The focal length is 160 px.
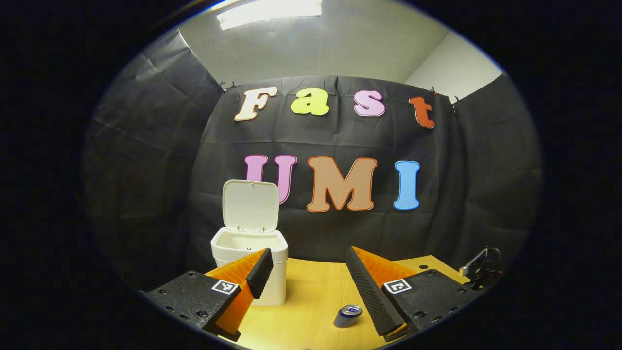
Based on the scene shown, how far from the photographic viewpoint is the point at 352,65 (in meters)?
1.48

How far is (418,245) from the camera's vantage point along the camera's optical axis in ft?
2.02

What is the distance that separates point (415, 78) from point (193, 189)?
264.2 cm

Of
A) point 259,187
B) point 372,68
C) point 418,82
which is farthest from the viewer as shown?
point 372,68

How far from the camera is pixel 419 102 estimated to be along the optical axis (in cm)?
66.2

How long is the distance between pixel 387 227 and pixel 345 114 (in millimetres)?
711

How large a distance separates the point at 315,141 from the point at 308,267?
72.3cm

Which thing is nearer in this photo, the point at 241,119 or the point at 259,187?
the point at 259,187

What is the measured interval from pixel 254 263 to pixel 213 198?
87.8 cm

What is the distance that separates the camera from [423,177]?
635 millimetres

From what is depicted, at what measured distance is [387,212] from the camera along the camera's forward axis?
0.67 metres

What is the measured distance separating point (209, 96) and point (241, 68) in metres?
1.33

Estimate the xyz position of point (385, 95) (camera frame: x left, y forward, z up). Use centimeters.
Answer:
(-45.5, 73.3, 56.3)

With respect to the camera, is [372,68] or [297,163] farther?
[372,68]

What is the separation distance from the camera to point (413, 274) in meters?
0.07

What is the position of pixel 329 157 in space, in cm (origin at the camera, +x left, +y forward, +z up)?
(-8.6, 71.4, 10.3)

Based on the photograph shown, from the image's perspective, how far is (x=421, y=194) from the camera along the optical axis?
2.077 feet

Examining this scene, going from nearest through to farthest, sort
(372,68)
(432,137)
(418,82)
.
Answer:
(432,137) → (418,82) → (372,68)

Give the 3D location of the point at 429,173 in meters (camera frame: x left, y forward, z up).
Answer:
(-0.619, 0.626, 0.019)

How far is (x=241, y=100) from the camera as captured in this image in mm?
893

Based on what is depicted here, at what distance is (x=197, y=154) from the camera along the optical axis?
0.83 m

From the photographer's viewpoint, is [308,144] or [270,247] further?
[308,144]

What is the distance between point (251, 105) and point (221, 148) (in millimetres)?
381
